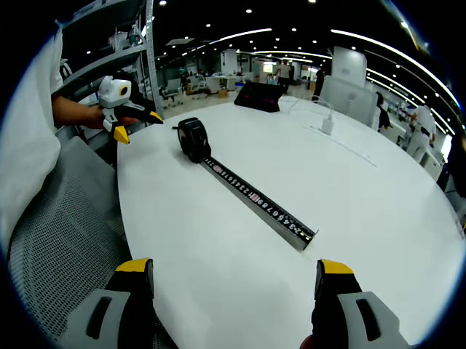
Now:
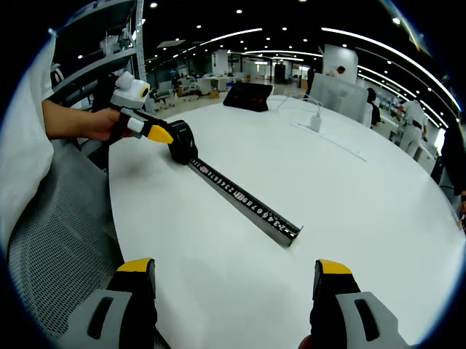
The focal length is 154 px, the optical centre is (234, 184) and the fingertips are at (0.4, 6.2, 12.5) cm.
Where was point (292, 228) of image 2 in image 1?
[307, 231]
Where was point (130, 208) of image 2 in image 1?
[139, 204]
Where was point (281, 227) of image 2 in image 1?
[297, 230]
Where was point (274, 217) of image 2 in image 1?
[289, 220]
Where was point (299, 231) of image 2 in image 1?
[314, 235]
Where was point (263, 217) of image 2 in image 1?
[279, 220]
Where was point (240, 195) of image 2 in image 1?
[255, 197]
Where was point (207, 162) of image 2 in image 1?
[221, 161]
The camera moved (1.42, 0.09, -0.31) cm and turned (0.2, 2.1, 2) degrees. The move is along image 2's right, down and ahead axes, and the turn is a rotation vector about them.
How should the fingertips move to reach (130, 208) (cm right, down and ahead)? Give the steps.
In image 1: (139, 204)
Lens distortion: too large to triangulate
Estimated depth ≈ 22.7 cm
Right of the camera ≈ -18.5 cm
Down from the camera ≈ 4.2 cm
Offset = (right, down, depth) - fingertips = (-18.5, 4.2, 22.7) - (0.4, 6.2, 12.5) = (-18.9, -2.0, 10.2) cm
Would closing now pinch that exact spot? no
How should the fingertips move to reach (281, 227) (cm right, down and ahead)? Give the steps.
In image 1: (297, 230)
Lens distortion: too large to triangulate
Estimated depth ≈ 18.3 cm
Right of the camera ≈ 5.9 cm
Down from the camera ≈ 5.4 cm
Offset = (right, down, depth) - fingertips = (5.9, 5.4, 18.3) - (0.4, 6.2, 12.5) = (5.5, -0.8, 5.8) cm
Would closing now pinch that exact spot? no
